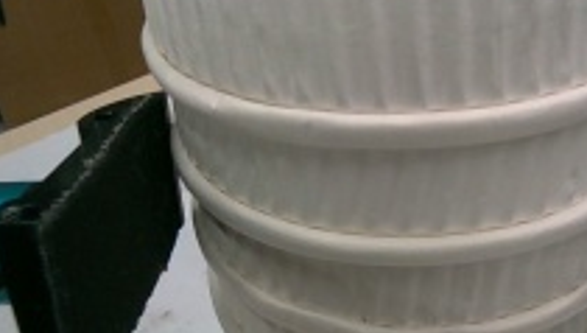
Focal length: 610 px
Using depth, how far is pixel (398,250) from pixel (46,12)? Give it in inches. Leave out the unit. 83.6
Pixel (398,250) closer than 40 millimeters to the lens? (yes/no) No
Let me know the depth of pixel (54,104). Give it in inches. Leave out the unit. 83.7
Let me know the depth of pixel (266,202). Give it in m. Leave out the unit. 0.071
